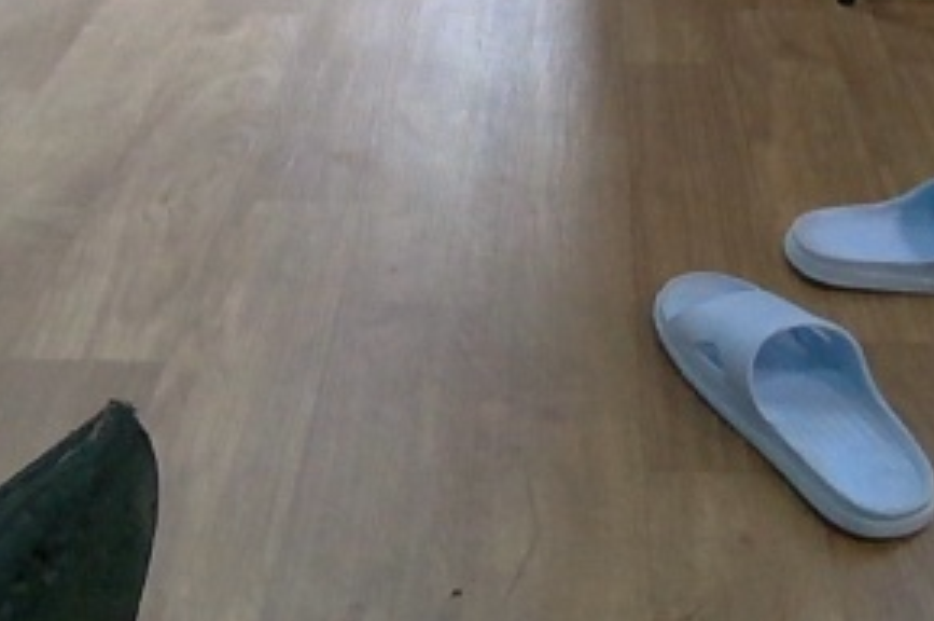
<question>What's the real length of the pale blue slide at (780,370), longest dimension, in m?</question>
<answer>0.233 m</answer>
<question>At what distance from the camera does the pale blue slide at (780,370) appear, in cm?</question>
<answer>83.8 cm</answer>
